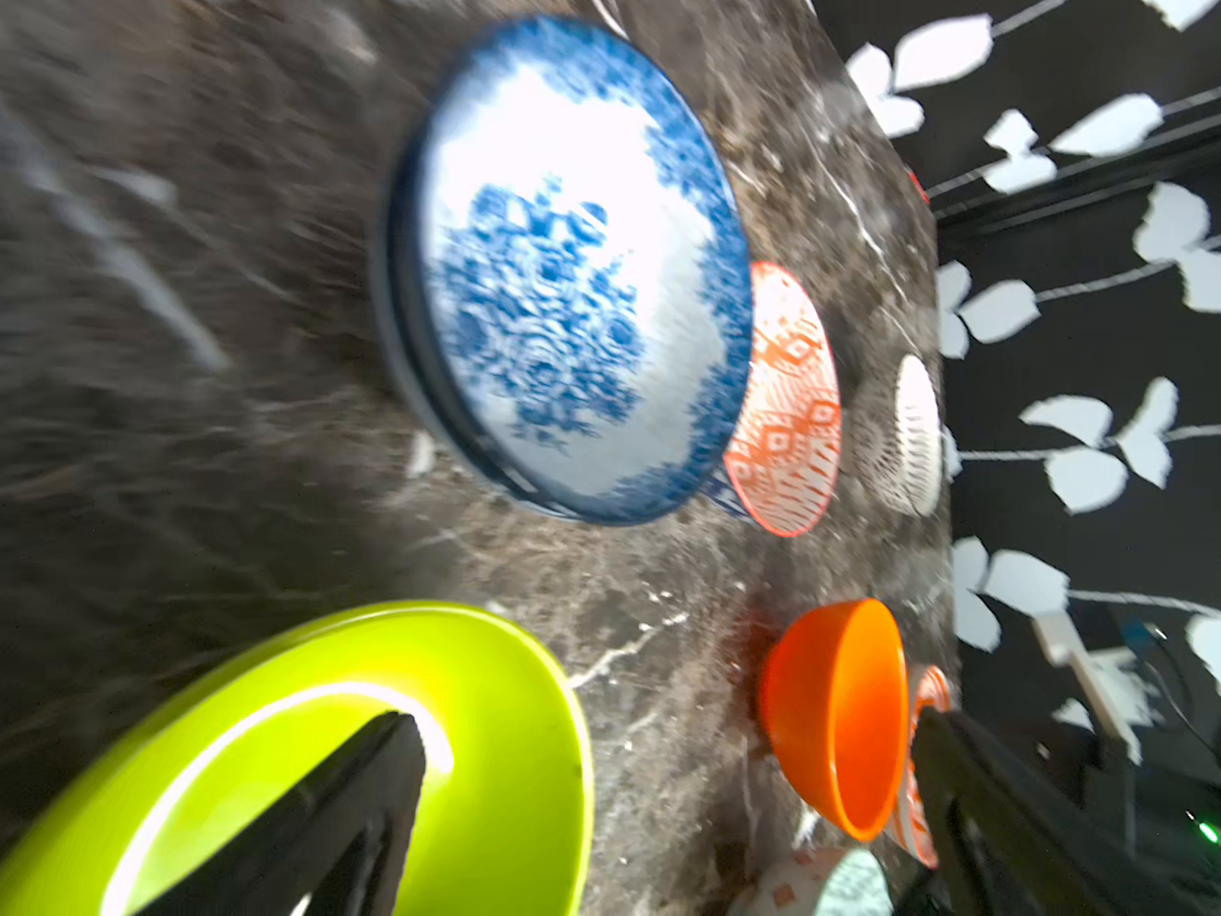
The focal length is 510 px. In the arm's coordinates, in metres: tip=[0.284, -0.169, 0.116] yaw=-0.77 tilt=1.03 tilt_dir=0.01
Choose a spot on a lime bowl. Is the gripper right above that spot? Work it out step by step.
Lime bowl: at (505, 749)
Spot straight below the gripper: (482, 679)
Offset right in the picture ≈ 0.014 m
Offset up in the picture ≈ -0.021 m
Picture right, in the arm's axes = (cos(yaw), sin(yaw)) = (cos(-0.77), sin(-0.77)) = (0.718, -0.696)
Picture up, in the arm's axes = (-sin(yaw), cos(yaw)) = (0.696, 0.718)
Move = offset right × picture right + offset up × picture up = 0.014 × (0.718, -0.696) + (-0.021) × (0.696, 0.718) = (-0.005, -0.025) m
Target = tip + move = (0.284, -0.169) + (-0.005, -0.025) = (0.279, -0.194) m
Length of the move = √((-0.005)² + (-0.025)²) = 0.025 m
Lined up (within 0.02 m)? 0.025 ≥ 0.02, so no
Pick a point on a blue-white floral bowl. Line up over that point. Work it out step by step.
Blue-white floral bowl: at (574, 270)
Spot straight below the gripper: (482, 679)
Offset right in the picture ≈ 0.027 m
Offset up in the picture ≈ 0.120 m
Picture right, in the arm's axes = (cos(yaw), sin(yaw)) = (cos(-0.77), sin(-0.77)) = (0.718, -0.696)
Picture up, in the arm's axes = (-sin(yaw), cos(yaw)) = (0.696, 0.718)
Move = offset right × picture right + offset up × picture up = 0.027 × (0.718, -0.696) + 0.120 × (0.696, 0.718) = (0.103, 0.067) m
Target = tip + move = (0.284, -0.169) + (0.103, 0.067) = (0.387, -0.102) m
Length of the move = √(0.103² + 0.067²) = 0.123 m
Already lined up (within 0.02 m)? 0.123 ≥ 0.02, so no
